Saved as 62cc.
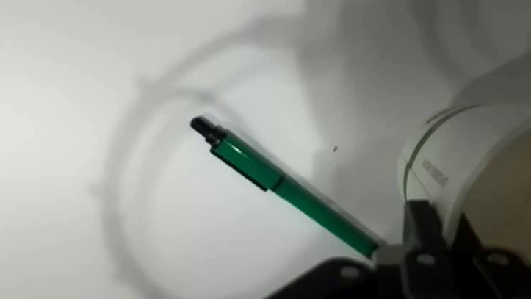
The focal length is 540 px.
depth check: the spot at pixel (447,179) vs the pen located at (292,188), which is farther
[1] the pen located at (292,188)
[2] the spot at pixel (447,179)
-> 1
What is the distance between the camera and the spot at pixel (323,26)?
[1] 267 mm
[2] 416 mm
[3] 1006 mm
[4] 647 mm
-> 1
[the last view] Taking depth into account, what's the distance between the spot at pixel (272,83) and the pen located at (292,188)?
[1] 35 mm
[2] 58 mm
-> 2
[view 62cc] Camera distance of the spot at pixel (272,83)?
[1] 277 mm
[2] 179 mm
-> 1
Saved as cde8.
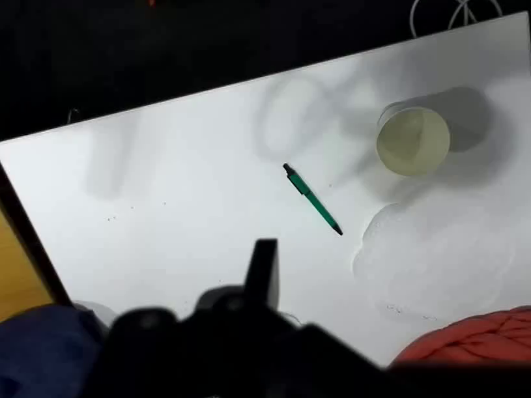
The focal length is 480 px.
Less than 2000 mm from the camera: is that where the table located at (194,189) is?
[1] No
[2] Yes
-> 2
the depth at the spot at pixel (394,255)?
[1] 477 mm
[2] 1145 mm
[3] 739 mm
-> 3
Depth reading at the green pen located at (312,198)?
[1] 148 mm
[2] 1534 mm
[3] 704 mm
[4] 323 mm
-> 3
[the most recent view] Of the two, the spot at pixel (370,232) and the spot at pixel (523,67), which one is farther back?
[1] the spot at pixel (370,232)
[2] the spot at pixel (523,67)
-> 1
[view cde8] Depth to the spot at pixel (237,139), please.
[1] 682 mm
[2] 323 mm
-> 1
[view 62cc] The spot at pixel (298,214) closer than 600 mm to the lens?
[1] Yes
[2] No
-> 1
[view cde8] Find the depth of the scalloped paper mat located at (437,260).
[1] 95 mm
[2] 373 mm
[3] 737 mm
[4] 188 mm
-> 3
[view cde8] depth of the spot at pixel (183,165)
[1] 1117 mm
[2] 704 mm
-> 2
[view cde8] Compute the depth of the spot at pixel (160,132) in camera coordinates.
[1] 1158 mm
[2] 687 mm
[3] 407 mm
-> 2
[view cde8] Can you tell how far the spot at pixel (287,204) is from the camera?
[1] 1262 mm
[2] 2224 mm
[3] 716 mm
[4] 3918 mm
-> 3
